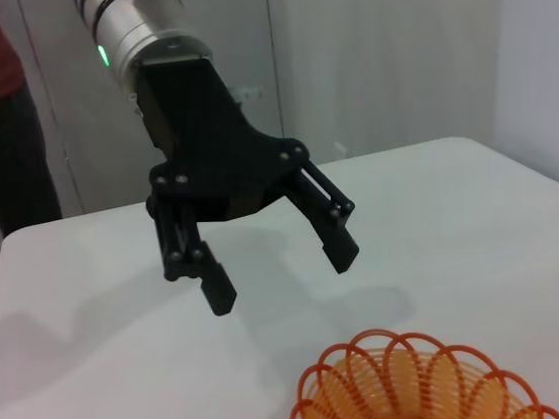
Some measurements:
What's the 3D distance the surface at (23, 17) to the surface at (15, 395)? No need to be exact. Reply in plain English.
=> ~62 inches
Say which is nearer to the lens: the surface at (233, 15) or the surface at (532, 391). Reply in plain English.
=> The surface at (532, 391) is nearer.
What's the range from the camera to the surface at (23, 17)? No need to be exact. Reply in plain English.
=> 70 inches or so.
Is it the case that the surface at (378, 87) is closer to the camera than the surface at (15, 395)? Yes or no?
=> No.
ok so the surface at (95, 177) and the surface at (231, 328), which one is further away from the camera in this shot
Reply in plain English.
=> The surface at (95, 177), I'd say.
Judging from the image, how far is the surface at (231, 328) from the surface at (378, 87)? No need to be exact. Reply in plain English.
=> Roughly 30 inches in a straight line.
